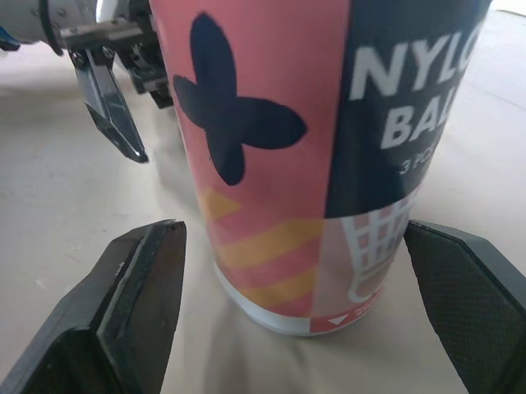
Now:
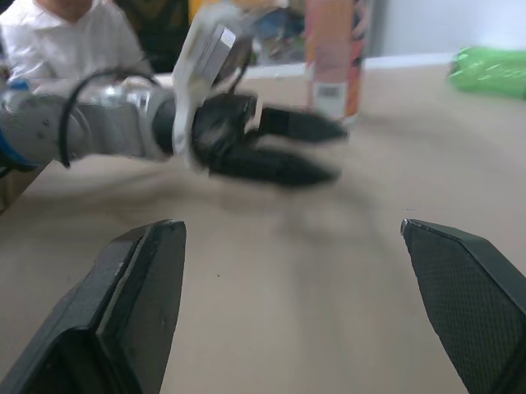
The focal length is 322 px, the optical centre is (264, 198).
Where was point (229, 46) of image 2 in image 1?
out of view
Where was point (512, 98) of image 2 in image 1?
out of view
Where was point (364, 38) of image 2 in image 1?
out of view
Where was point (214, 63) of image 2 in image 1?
out of view
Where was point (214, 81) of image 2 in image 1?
out of view
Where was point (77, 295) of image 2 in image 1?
on the gripper
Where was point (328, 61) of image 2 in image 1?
out of view
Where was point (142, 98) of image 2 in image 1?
out of view
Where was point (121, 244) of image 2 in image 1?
on the gripper
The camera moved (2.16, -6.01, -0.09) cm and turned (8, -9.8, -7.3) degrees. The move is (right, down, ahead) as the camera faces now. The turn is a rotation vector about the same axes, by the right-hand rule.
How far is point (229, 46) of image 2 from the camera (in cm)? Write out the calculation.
Same point in image 1: out of view, so can't triangulate
Depth by eye ≈ 20.1 cm
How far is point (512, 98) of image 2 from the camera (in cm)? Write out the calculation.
Same point in image 1: out of view, so can't triangulate
Depth by eye ≈ 43.0 cm
